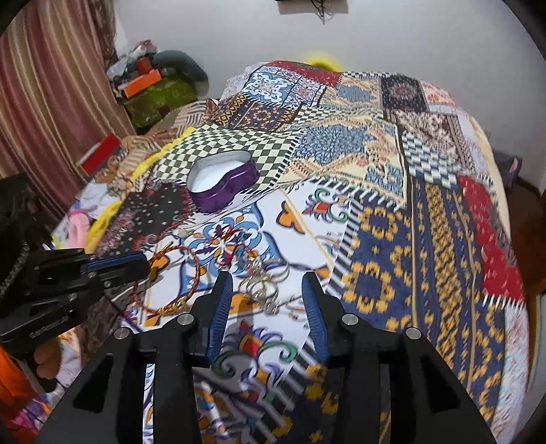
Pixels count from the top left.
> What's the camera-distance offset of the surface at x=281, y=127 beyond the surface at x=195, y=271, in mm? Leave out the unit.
264
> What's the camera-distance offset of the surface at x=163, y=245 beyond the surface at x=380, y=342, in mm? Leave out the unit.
144
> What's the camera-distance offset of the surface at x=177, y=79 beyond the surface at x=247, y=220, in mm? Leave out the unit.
1063
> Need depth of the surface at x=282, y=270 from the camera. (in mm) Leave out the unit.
159
